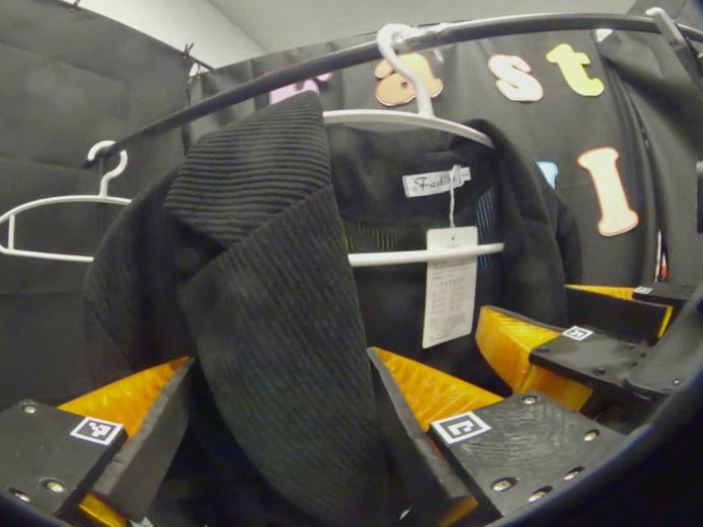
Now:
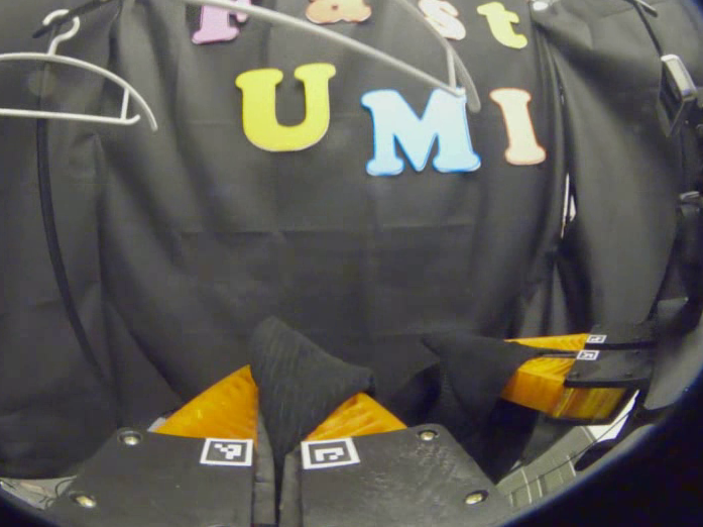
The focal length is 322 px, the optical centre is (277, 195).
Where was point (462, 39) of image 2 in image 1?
[540, 99]
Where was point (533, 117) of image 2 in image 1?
[622, 177]
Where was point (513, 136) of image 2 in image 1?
[605, 204]
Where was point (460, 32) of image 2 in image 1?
[536, 91]
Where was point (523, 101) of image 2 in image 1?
[611, 160]
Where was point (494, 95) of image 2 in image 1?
[582, 160]
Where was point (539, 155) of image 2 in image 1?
[632, 221]
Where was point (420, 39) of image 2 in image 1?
[496, 111]
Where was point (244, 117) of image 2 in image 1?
hidden
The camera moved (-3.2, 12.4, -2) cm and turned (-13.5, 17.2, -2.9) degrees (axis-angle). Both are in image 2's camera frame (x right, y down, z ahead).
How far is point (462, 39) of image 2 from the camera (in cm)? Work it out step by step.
Match in image 1: (540, 99)
Lens distortion: too large to triangulate
Depth ≈ 88.1 cm
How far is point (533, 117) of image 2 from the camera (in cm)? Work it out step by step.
Match in image 1: (622, 177)
Lens distortion: too large to triangulate
Depth ≈ 84.4 cm
